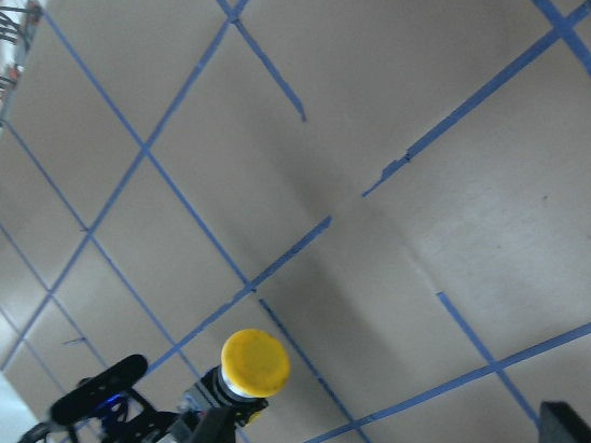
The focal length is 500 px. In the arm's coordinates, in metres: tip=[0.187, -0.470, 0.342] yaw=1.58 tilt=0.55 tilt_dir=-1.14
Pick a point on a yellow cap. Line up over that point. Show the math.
Yellow cap: at (255, 362)
Going straight down, the gripper lands at: (550, 186)
Gap right in the image ≈ -0.211 m
Gap up in the image ≈ -0.145 m
Image right, in the arm's axes = (cos(yaw), sin(yaw)) = (cos(1.58), sin(1.58)) = (-0.009, 1.000)
Image up, in the arm's axes = (-sin(yaw), cos(yaw)) = (-1.000, -0.009)
Move = gap right · image right + gap up · image up = -0.211 · (-0.009, 1.000) + (-0.145) · (-1.000, -0.009) = (0.147, -0.210) m
Target = tip + move = (0.187, -0.470) + (0.147, -0.210) = (0.334, -0.680) m
Distance to move = √(0.147² + (-0.210)²) = 0.256 m
Lined up before moving (within 0.02 m)? 0.256 ≥ 0.02, so no
